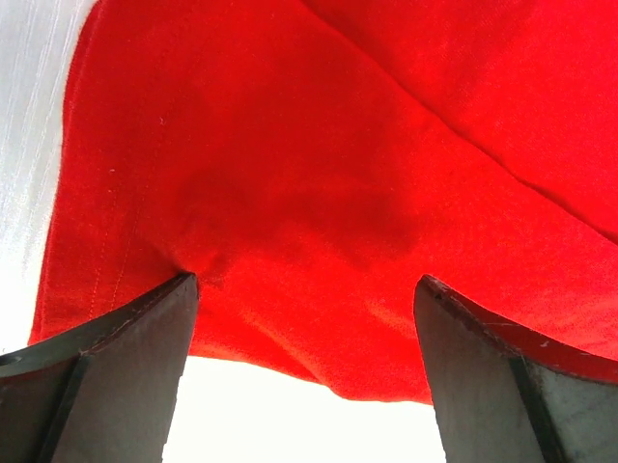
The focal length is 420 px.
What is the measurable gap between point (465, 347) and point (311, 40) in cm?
8.6

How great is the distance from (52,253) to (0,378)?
8.5 cm

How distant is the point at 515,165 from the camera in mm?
149

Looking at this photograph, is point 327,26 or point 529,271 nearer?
point 327,26

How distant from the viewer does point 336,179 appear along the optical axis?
136 millimetres

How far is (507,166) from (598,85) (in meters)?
0.037

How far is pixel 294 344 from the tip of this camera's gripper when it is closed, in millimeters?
40

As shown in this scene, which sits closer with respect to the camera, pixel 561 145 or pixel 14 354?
pixel 14 354

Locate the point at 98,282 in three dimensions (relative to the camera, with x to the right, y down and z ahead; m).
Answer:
(-0.072, 0.017, 0.139)

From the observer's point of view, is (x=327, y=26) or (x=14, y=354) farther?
(x=327, y=26)

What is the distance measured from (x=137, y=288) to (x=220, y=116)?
69mm

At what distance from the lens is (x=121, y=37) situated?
0.097m

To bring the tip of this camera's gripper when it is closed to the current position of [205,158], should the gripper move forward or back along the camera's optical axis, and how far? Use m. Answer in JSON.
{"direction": "back", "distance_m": 0.026}

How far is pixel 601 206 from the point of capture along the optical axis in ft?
0.558

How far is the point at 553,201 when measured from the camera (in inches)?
6.43

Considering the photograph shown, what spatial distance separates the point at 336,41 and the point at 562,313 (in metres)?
0.168

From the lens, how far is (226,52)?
0.346 ft

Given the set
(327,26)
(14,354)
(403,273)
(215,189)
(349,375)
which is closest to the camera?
(14,354)

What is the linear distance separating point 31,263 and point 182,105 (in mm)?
74

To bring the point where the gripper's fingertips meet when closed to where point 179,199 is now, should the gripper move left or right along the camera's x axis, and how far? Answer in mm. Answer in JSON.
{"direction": "left", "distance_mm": 37}

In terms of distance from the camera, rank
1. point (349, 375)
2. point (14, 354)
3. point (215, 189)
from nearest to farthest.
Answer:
point (14, 354) → point (215, 189) → point (349, 375)

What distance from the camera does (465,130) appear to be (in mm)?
136

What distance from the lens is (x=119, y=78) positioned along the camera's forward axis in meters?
0.103

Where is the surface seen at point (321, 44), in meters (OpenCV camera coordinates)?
(0.003, -0.049, 0.109)

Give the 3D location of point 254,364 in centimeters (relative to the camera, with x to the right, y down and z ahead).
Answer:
(-2.4, 5.9, 18.5)

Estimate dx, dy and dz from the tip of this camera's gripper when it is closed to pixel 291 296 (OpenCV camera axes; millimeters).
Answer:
(-4, 6, 11)

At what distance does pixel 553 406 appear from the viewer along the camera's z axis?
0.214 ft
